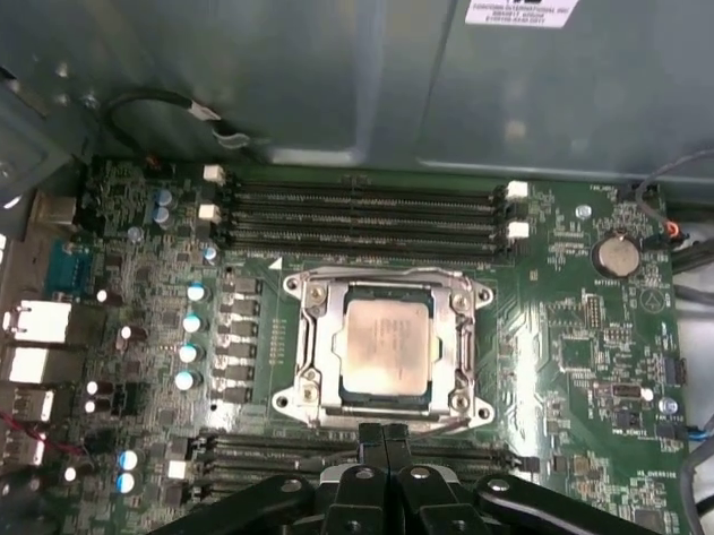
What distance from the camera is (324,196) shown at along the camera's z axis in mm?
230

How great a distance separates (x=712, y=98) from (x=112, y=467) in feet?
0.948

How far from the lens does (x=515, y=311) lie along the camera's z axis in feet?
0.721

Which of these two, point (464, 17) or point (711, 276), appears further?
point (711, 276)

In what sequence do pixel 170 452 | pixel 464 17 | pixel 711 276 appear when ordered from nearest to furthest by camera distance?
pixel 464 17, pixel 170 452, pixel 711 276

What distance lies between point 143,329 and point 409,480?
0.508 feet

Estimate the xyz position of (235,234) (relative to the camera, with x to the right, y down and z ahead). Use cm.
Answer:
(-6.0, -1.6, 22.4)

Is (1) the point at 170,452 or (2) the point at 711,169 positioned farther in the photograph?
(2) the point at 711,169

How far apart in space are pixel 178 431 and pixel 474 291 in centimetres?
15.5

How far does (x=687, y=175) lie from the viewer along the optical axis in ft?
0.744

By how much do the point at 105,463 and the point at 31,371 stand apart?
0.176 ft

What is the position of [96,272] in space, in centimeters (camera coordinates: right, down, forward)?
(-13.0, 0.2, 22.1)

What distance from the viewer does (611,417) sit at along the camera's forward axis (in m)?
0.209

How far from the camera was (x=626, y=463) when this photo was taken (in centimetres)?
20.5

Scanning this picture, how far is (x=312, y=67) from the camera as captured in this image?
165 mm

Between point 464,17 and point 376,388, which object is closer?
point 464,17

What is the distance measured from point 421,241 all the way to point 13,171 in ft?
0.569

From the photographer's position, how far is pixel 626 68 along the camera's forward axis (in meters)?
0.152

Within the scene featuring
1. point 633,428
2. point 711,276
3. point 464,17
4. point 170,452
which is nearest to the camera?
point 464,17

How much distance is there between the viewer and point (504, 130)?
19.6 centimetres

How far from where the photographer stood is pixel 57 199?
0.665ft

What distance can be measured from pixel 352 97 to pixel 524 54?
0.066 meters

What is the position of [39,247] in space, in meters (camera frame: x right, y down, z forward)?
(-0.145, -0.009, 0.202)
